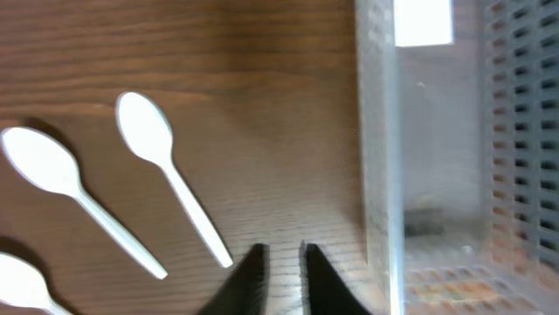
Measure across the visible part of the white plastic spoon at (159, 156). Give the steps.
Physical size: about 16.0 cm
Endpoints: (125, 93), (216, 260)
Size in the image = sqrt((216 - 125)^2 + (260 - 93)^2) = 190 px
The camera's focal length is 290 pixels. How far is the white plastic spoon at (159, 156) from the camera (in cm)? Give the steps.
Depth = focal length * physical size / size in the image = 290 * 16.0 / 190 = 24.4 cm
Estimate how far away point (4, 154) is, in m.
0.235
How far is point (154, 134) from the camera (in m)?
0.233
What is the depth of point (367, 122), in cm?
23.0
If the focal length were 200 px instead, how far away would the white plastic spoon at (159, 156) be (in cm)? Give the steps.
Depth = focal length * physical size / size in the image = 200 * 16.0 / 190 = 16.8 cm
